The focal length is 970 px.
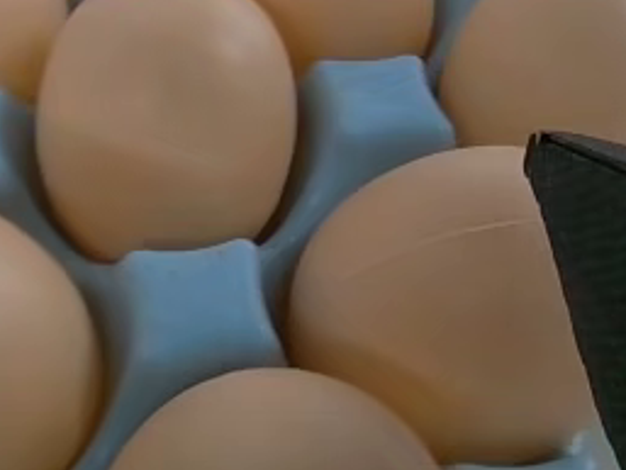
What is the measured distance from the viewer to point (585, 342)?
0.10 m

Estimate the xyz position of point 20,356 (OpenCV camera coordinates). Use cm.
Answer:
(-3.4, 1.4, 11.2)

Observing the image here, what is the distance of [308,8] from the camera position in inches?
5.98

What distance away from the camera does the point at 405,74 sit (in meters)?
0.15

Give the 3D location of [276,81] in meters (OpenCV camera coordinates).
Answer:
(-0.005, -0.022, 0.141)

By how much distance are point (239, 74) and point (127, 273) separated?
0.03 meters

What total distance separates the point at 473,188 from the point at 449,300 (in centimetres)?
1.5

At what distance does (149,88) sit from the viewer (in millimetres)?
130

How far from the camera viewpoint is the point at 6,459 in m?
0.11

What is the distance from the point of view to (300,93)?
150 mm

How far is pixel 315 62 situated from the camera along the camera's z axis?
0.503 feet

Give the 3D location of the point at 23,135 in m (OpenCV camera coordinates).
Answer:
(-0.044, -0.015, 0.143)

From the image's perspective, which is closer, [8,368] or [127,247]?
[8,368]

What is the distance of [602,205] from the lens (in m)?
0.10

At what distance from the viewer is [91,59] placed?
0.428 ft

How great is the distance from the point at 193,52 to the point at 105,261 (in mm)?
32

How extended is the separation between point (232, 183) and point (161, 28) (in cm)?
2.4
